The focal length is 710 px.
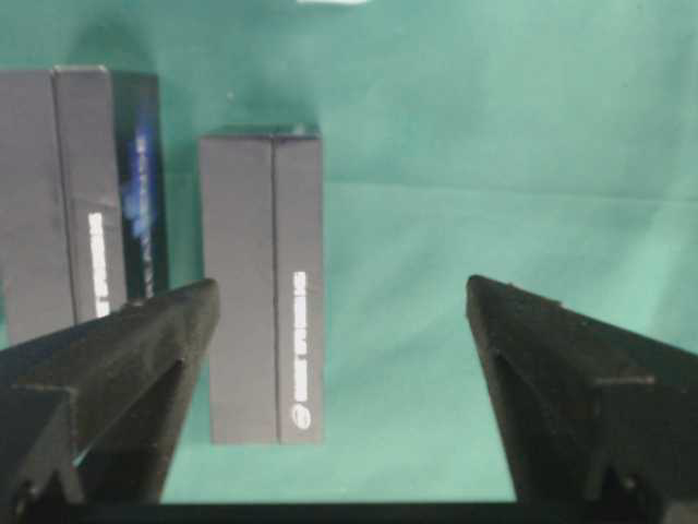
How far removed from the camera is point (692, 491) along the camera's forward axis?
0.077 metres

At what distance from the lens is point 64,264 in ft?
1.007

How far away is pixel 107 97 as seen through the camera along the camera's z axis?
0.291 meters

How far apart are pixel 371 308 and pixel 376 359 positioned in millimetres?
32

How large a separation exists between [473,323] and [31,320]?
0.230 metres

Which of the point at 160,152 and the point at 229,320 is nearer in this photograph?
the point at 229,320

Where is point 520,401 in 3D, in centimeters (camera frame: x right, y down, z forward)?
(3.2, 2.4, 12.9)

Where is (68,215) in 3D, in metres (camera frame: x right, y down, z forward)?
(-0.118, -0.024, 0.302)

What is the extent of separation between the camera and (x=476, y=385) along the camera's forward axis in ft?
1.380

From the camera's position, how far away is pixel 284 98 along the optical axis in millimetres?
379

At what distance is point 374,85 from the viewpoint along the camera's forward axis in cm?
37.8

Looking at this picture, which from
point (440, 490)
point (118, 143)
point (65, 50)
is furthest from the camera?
point (440, 490)

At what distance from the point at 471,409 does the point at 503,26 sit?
8.58 inches

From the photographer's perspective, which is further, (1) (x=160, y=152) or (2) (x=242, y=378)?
(1) (x=160, y=152)

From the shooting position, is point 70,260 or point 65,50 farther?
point 65,50

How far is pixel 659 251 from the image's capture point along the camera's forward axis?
1.320 feet

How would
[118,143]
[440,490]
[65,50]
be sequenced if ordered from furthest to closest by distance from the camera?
[440,490] > [65,50] > [118,143]

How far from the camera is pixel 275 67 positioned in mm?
375

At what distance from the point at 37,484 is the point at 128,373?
0.028 m

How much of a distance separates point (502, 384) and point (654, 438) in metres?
0.056

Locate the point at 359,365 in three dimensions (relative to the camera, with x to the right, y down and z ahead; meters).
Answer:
(0.008, 0.055, 0.416)

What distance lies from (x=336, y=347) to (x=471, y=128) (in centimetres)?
14.6

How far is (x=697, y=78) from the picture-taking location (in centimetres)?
38.0
